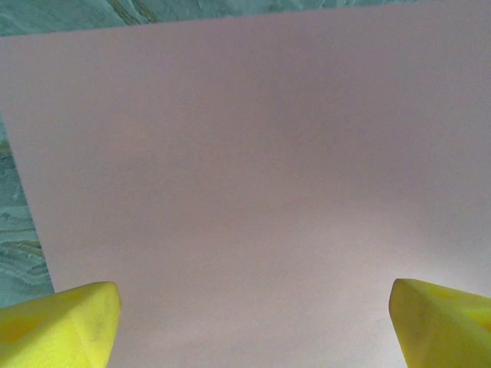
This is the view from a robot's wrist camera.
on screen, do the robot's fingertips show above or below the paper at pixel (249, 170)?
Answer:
below
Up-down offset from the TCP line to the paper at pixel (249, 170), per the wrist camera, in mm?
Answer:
up: 27mm
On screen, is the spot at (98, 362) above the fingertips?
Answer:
no
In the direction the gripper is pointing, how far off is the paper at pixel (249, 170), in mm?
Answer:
around 38mm
